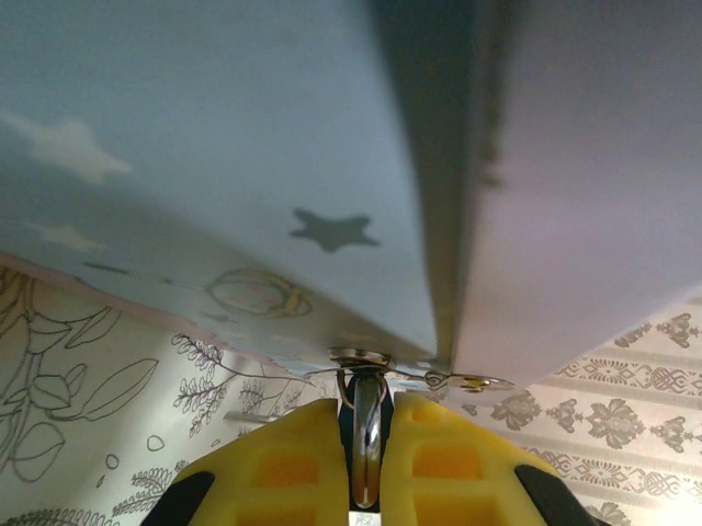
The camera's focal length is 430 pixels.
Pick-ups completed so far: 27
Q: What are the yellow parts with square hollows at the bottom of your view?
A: Your gripper's fingers
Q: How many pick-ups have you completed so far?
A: I have completed 27 pick-ups so far.
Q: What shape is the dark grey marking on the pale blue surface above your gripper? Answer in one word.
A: Star
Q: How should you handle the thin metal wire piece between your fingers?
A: Grip it gently and move slowly so the thin wire doesn't bend or snag.
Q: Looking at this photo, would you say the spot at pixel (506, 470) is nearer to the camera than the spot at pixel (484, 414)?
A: Yes
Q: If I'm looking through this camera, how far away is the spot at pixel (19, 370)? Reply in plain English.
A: Roughly 2.7 inches.
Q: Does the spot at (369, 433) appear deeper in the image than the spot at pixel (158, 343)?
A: No
